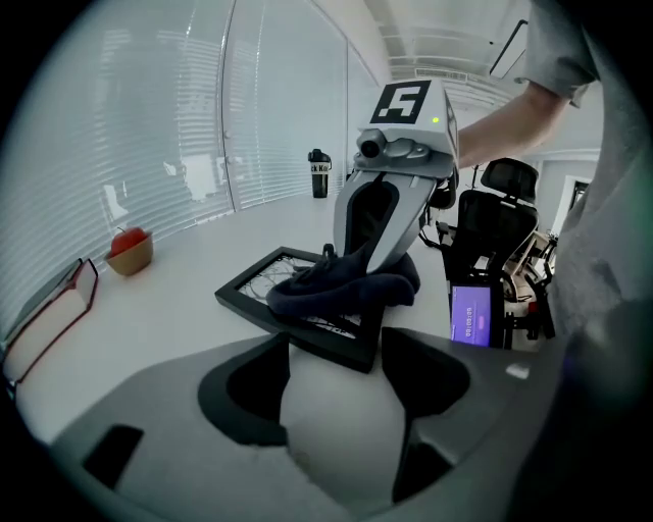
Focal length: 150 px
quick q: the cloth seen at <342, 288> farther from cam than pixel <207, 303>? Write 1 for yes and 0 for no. 0
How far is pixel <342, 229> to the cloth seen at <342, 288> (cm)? About 6.7 centimetres apart.
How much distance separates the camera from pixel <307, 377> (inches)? It's roughly 3.5 inches from the lens.
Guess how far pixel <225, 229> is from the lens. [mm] It's 364 millimetres away.
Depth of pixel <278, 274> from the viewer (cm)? About 17.5 centimetres from the camera.
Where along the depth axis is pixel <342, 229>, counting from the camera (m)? 0.153 metres from the camera.
